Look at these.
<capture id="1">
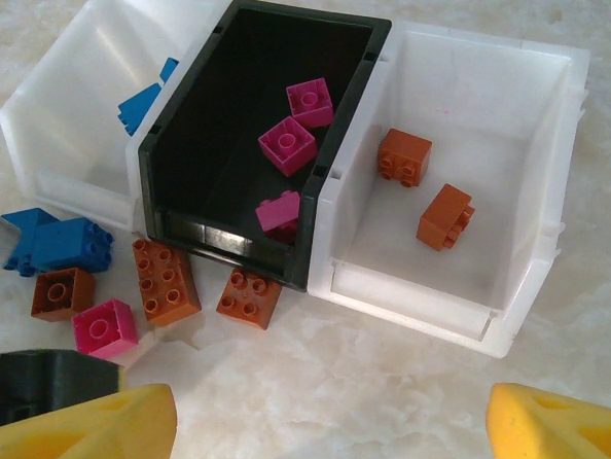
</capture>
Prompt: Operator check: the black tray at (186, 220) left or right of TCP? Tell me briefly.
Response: Left, I think.

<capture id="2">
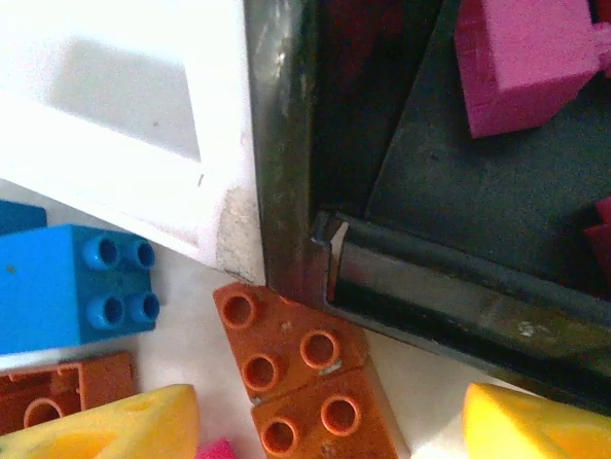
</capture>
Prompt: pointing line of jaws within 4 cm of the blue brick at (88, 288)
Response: no

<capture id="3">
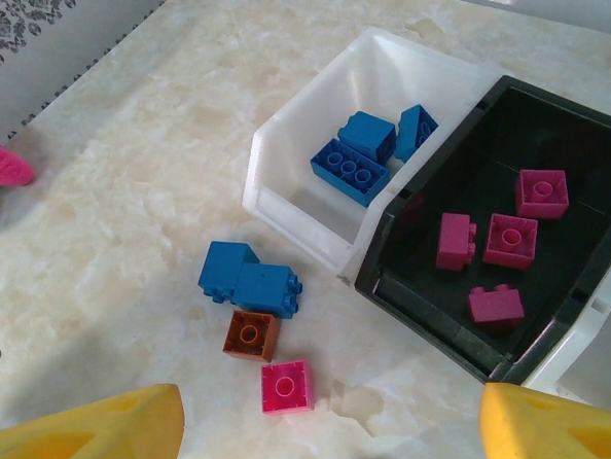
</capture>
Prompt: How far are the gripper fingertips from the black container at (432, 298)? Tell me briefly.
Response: Close to 17.8 cm.

